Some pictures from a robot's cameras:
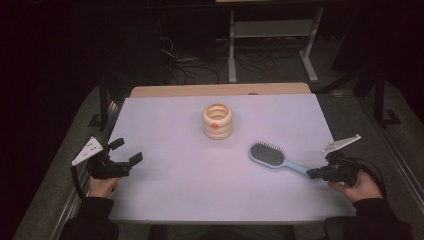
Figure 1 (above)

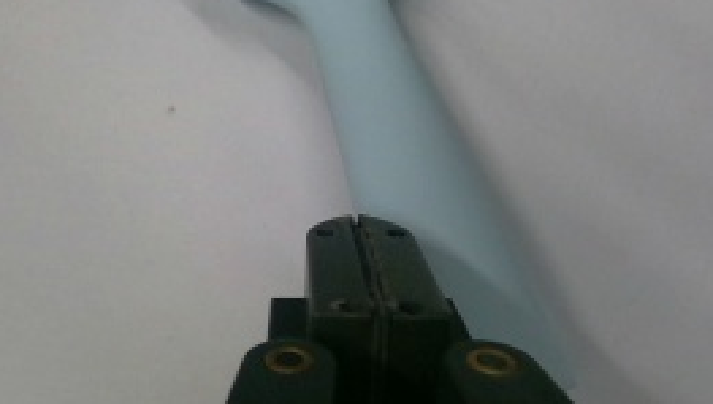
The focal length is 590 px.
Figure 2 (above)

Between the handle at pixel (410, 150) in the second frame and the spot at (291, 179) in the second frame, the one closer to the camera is the handle at pixel (410, 150) in the second frame.
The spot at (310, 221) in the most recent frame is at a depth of 144 millimeters.
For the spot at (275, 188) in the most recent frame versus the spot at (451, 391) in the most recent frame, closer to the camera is the spot at (451, 391) in the most recent frame.
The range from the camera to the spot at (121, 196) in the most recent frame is 151 millimeters.
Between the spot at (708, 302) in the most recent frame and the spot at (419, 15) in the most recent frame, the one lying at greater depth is the spot at (419, 15) in the most recent frame.
